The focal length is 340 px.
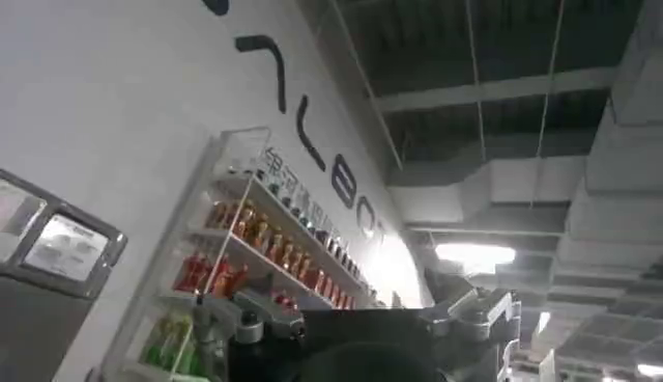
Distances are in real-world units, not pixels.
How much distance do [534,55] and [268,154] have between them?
2.927m

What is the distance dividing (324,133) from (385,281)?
8.252ft

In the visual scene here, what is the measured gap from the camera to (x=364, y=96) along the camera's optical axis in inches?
163.05

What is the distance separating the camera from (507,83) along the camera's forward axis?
3500 millimetres

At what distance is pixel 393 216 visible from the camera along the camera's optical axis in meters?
5.154

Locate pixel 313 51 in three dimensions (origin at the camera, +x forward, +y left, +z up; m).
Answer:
(3.073, 0.200, 1.310)

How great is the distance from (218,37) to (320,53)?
51.66 inches

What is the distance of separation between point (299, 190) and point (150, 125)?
54.10 inches

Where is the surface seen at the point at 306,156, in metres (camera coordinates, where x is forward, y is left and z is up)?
(2.976, 0.255, 0.359)

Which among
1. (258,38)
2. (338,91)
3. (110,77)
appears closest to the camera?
(110,77)

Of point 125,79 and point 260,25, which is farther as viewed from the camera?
point 260,25

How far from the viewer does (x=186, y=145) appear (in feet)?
6.189

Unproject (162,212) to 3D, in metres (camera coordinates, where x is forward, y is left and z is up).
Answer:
(1.754, 0.891, -0.074)

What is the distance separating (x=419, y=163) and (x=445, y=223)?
1.163 meters

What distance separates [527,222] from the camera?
200.58 inches

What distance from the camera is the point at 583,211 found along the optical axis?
4176 mm

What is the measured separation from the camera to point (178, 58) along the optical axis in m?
1.826

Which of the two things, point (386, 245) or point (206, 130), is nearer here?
point (206, 130)

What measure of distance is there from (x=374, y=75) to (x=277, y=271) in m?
3.032

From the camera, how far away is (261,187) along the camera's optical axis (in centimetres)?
183.8

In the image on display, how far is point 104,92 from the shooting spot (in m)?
1.492

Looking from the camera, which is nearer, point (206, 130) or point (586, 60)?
point (206, 130)

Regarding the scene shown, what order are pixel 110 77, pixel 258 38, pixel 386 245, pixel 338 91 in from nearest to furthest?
pixel 110 77 → pixel 258 38 → pixel 338 91 → pixel 386 245
